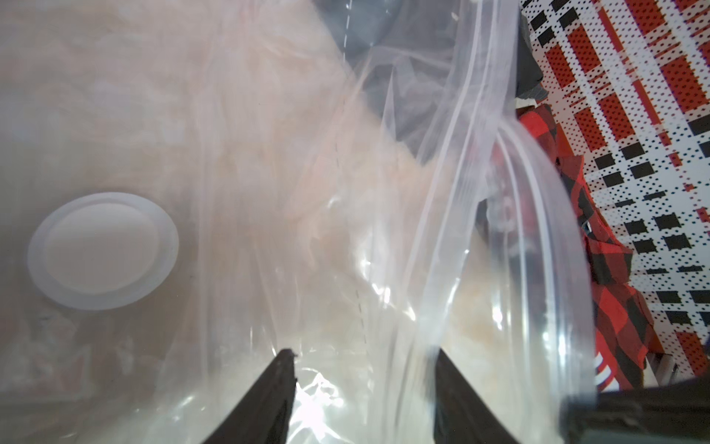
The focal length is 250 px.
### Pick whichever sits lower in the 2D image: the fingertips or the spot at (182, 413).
the spot at (182, 413)

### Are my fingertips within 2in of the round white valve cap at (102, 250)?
no

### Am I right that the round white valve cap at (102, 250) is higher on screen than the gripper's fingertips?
yes

